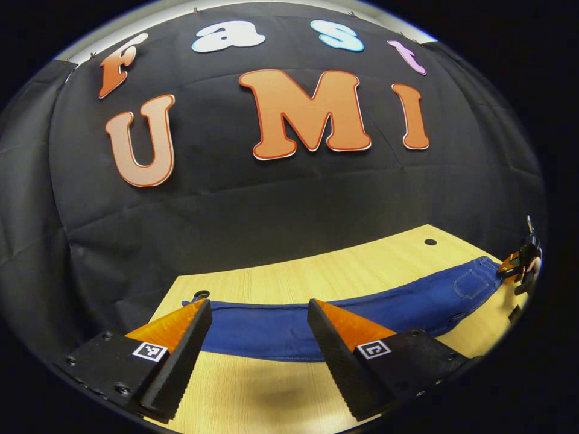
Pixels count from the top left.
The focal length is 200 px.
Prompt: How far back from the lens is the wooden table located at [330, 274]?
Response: The depth is 582 mm.

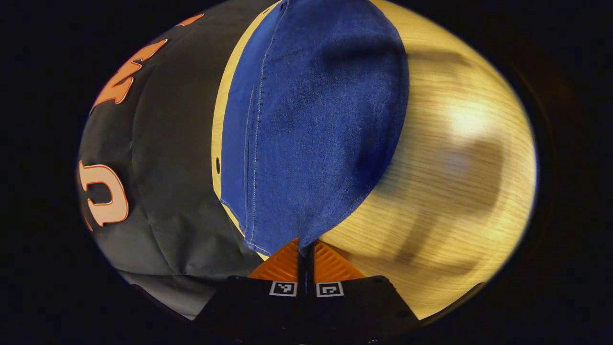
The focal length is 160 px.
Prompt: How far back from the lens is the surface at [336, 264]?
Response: The depth is 89 mm.

